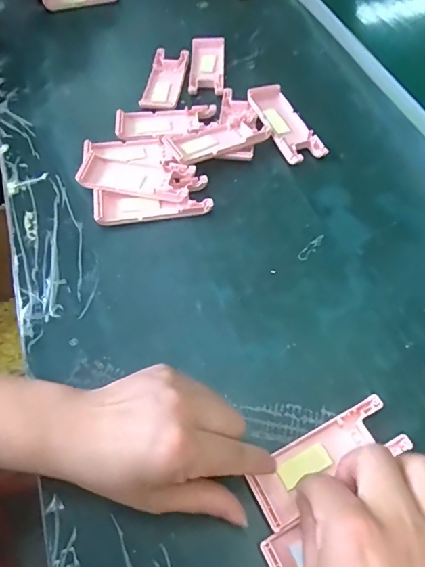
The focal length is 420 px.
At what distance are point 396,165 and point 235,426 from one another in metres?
0.31

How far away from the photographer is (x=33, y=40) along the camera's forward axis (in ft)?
1.68

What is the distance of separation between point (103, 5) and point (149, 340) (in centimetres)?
51.6

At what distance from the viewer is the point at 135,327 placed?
328 mm

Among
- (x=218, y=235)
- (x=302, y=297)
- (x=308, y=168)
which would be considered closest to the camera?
(x=302, y=297)

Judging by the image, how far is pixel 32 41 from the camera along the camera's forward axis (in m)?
0.51

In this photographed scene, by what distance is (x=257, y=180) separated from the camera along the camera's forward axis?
407 mm

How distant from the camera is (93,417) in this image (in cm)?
23.0

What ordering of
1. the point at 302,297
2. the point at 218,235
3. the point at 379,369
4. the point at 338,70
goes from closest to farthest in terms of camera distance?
the point at 379,369, the point at 302,297, the point at 218,235, the point at 338,70

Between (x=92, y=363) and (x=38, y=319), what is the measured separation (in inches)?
2.39

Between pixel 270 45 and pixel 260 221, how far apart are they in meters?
0.28

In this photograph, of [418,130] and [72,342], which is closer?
[72,342]

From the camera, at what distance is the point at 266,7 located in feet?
1.84

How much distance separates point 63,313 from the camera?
333 millimetres

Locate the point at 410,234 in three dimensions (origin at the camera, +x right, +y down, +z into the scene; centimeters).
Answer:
(17.6, -4.4, 37.0)

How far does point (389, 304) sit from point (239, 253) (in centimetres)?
13.0

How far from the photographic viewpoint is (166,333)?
1.067 ft

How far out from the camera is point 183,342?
32.2 centimetres

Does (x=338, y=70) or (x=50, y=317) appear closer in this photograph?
(x=50, y=317)

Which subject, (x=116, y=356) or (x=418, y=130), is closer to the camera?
(x=116, y=356)

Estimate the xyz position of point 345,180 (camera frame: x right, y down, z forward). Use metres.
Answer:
(0.129, -0.100, 0.405)

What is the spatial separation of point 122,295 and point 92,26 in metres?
0.43

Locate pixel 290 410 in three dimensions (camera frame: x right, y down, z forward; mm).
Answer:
(55, 89, 293)
